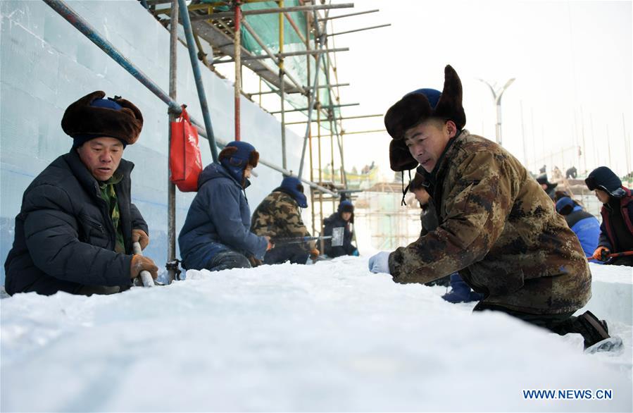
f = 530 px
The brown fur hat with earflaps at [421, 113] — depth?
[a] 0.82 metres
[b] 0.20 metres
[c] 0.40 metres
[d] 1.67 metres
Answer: d
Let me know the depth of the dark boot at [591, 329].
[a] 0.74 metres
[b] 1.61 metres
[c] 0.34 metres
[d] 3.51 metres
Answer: b
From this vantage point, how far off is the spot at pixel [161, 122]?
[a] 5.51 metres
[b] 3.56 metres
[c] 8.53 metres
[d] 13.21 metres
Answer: b
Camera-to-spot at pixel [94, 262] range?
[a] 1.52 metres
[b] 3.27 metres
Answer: a
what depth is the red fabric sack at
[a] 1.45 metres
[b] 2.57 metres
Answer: b
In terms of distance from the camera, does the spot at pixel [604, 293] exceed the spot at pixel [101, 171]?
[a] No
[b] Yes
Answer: b
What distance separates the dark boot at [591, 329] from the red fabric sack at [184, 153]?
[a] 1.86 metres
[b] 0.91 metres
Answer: a
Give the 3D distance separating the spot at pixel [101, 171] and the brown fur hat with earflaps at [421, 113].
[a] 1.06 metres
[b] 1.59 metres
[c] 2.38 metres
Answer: a
